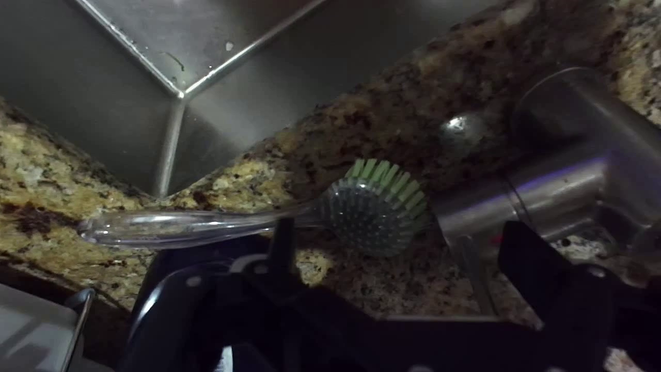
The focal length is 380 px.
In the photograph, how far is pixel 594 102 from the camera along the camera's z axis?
0.657 feet

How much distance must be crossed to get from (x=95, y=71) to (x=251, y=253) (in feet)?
0.573

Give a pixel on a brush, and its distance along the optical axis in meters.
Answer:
[371, 217], 0.235 meters

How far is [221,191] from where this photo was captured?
249mm

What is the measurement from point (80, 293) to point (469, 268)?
0.279m

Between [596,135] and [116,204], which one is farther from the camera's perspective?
[116,204]

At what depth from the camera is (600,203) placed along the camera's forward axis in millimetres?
180

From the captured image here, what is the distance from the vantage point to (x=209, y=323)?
104 mm

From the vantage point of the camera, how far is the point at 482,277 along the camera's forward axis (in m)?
0.198

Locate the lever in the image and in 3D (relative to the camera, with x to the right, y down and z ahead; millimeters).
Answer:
(476,279), at (77, 48, 198)

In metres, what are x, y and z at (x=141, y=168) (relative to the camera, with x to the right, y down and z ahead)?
(-0.133, -0.014, 0.268)

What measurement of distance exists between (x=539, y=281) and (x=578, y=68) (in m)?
0.149

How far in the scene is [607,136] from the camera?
0.609 ft

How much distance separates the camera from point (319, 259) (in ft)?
1.034

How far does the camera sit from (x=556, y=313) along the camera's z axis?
9.0cm

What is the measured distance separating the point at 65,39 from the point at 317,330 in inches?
11.30

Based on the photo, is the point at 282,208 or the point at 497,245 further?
the point at 282,208

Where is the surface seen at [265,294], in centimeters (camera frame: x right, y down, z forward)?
(-1.8, 2.9, 10.3)

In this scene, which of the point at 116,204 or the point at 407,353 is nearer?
the point at 407,353
